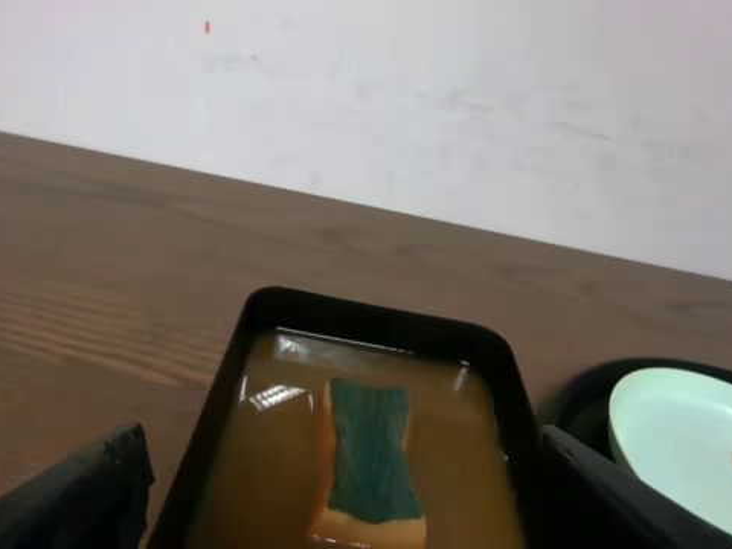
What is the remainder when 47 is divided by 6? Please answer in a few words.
The remainder is five
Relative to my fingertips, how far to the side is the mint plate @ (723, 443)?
right: 27.3 cm
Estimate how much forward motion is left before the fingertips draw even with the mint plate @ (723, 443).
19.0 cm
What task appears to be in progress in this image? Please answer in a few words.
Possibly handling food or tableware
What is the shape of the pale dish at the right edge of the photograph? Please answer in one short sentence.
The pale dish appears to be round.
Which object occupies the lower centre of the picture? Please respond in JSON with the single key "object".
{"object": "tray"}
